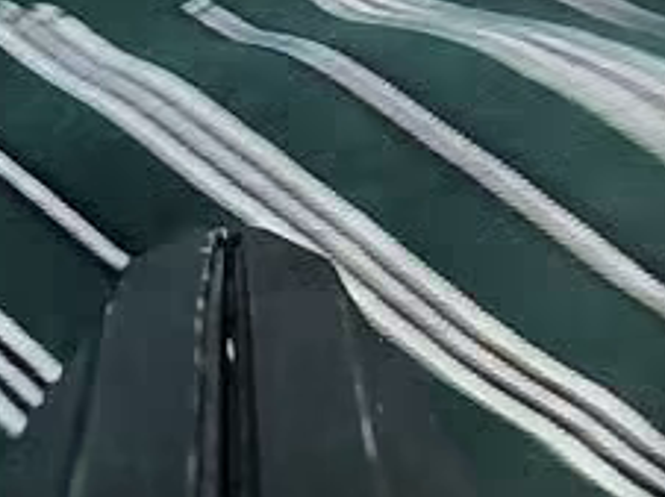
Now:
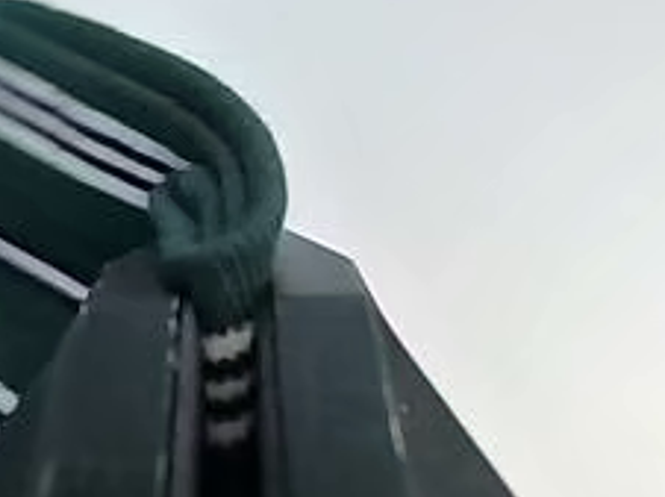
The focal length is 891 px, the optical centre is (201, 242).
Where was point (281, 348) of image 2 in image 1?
on the gripper
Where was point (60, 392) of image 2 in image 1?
on the gripper
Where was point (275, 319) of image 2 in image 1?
on the gripper
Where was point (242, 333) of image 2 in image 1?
on the gripper
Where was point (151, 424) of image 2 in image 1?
on the gripper
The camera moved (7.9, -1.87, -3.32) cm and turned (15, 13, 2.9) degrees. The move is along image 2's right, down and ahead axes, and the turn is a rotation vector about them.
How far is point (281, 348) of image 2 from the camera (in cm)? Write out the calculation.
In image 1: it moves with the camera, so can't triangulate
Depth by eye ≈ 7.1 cm
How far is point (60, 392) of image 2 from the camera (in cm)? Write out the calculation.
In image 1: it moves with the camera, so can't triangulate
Depth by eye ≈ 6.8 cm
